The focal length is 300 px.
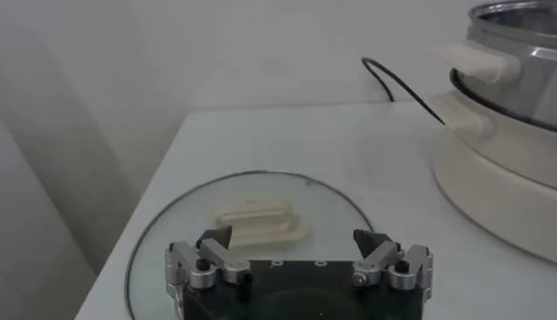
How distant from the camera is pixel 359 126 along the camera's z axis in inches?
22.95

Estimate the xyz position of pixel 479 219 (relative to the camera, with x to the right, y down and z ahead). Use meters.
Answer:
(0.239, 0.071, 0.356)

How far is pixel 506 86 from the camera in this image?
0.287 meters

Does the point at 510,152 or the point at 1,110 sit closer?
the point at 510,152

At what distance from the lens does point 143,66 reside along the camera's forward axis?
1.986ft

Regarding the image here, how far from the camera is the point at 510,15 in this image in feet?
1.254

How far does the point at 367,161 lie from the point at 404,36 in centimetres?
28.9

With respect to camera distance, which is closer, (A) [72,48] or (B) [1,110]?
(A) [72,48]

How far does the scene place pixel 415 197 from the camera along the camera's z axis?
413 millimetres

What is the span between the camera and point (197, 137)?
0.564m

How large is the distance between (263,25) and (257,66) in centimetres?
8.0

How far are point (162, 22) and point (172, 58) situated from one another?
6.7 centimetres

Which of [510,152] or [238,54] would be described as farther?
[238,54]

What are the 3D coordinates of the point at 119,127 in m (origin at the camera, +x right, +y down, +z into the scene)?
(-0.357, -0.072, 0.674)

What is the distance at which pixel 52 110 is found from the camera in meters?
0.646

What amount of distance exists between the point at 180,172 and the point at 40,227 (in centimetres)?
38.2

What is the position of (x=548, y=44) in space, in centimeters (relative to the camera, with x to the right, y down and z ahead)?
(22.7, -9.7, 25.3)

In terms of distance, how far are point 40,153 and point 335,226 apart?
72.0cm

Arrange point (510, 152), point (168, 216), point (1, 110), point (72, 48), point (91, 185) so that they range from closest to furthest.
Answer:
point (510, 152) < point (168, 216) < point (72, 48) < point (1, 110) < point (91, 185)

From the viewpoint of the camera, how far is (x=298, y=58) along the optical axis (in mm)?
610

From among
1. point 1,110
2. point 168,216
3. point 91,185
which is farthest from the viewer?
point 91,185

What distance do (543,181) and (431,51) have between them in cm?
40.5

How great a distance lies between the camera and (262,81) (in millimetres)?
634
